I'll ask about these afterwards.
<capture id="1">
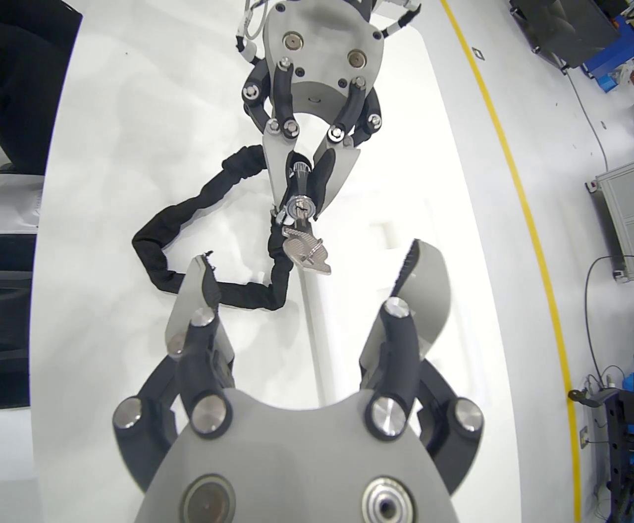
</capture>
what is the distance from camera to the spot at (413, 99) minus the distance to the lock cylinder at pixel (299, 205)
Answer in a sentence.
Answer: The spot at (413, 99) is farther by 0.25 m.
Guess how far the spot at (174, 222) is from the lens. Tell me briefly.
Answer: 0.25 m.
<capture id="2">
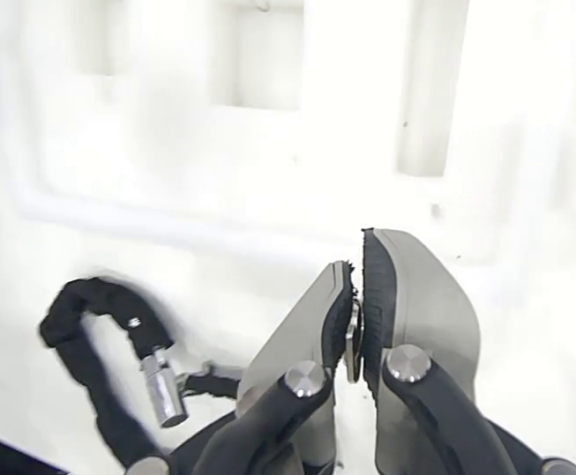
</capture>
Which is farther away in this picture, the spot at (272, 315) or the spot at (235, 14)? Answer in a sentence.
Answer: The spot at (272, 315) sits farther back.
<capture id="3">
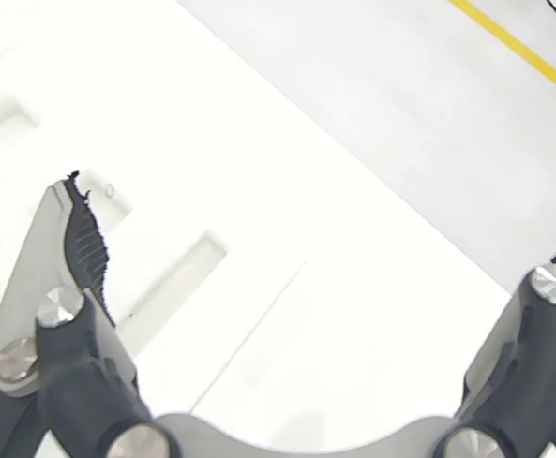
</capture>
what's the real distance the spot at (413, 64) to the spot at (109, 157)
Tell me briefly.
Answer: approx 1.32 m
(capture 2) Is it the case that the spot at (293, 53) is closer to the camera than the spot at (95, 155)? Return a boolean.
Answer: true
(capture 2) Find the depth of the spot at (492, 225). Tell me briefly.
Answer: Around 0.18 m.
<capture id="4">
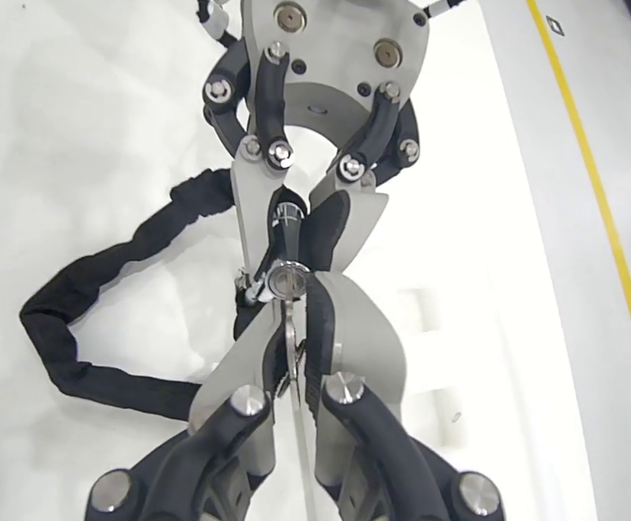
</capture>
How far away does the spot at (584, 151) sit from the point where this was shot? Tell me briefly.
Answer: About 1.79 m from the camera.
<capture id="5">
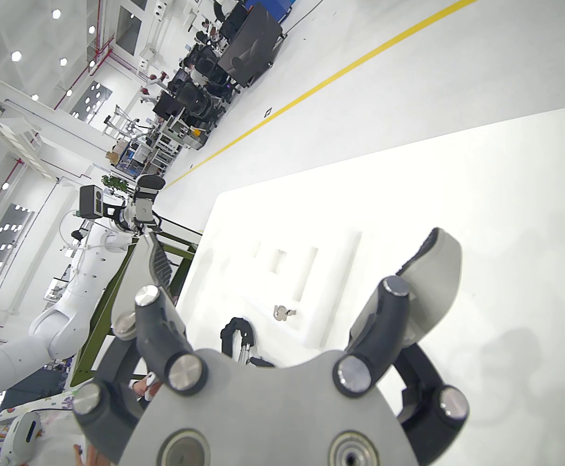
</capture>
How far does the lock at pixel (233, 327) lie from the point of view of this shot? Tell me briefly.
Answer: Around 0.51 m.
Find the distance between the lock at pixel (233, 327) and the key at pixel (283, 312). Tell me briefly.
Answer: About 0.20 m, straight-line.
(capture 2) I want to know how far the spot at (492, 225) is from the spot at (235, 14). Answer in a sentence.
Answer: I'd say 0.16 m.
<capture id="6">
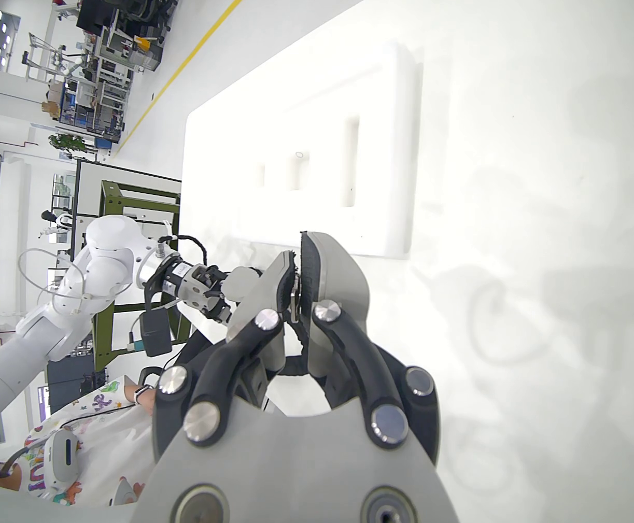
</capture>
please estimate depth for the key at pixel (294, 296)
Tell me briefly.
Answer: Maybe 0.11 m.
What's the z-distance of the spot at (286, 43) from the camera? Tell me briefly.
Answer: Somewhere near 1.34 m.
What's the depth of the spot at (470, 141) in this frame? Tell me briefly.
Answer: About 0.21 m.
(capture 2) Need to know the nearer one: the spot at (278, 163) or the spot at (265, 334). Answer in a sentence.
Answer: That's the spot at (278, 163).
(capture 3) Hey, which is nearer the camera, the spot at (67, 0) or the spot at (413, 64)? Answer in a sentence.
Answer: The spot at (67, 0) is the nearer one.
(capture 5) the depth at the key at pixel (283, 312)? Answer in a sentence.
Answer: The depth is 0.37 m.
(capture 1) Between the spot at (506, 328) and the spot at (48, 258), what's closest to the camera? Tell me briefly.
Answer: the spot at (48, 258)
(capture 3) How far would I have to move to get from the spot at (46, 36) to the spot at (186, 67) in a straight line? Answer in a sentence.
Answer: It's about 0.12 m.
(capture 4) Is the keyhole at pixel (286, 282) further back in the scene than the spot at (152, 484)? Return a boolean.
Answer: true
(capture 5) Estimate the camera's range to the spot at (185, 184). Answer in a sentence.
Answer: It's roughly 4.13 m from the lens.
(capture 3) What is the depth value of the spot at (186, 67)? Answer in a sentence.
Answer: I'd say 0.42 m.
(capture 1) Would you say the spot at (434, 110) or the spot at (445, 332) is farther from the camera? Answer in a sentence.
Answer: The more distant is the spot at (434, 110).
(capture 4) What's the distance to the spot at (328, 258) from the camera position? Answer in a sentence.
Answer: I'd estimate 0.14 m.
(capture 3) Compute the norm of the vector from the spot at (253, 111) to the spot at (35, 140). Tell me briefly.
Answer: ~0.18 m
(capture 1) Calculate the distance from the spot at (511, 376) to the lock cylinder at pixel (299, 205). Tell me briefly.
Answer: Somewhere around 1.62 m.
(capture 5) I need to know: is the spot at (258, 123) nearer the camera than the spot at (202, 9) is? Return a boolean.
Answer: true
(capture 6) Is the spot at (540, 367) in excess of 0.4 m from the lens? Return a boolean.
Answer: false
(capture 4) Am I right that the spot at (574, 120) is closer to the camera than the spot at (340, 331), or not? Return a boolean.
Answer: false
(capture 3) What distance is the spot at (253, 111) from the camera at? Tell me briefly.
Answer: 0.42 m from the camera.
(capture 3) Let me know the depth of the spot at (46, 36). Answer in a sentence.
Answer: Its depth is about 0.36 m.
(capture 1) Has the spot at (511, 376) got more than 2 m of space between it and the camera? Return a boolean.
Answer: false
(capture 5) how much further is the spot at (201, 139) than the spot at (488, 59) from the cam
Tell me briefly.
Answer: Roughly 3.40 m farther from the camera.
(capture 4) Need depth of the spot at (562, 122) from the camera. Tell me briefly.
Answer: 1.79 m, roughly.
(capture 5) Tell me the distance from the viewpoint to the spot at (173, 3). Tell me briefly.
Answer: Roughly 5.04 m.
